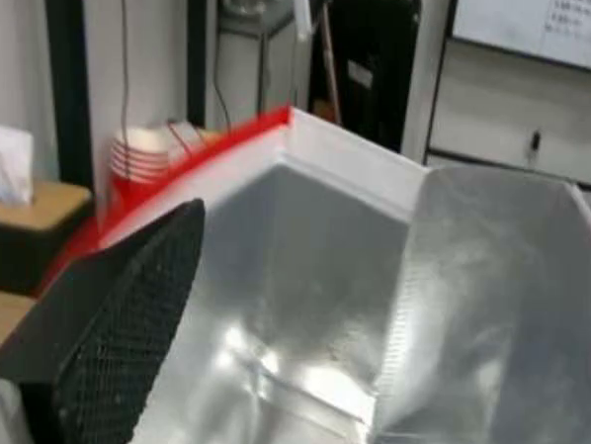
Taking depth into account, the surface at [228, 49] and the surface at [520, 59] are 1.36 metres apart.
Along the optical axis, the surface at [545, 62] is offset behind the surface at [226, 75] by 0.31 metres.
The z-distance from the camera to the surface at [179, 0] is 1.31 metres.
The distance from the camera to the surface at [228, 49] is 1.67 metres.
Along the camera's viewing axis, the surface at [490, 81] is 2.20 metres out.
Of the surface at [520, 59] and the surface at [56, 313], the more remote from the camera is the surface at [520, 59].
The distance from the surface at [545, 62] to the surface at [226, 75] is 1.40 metres.
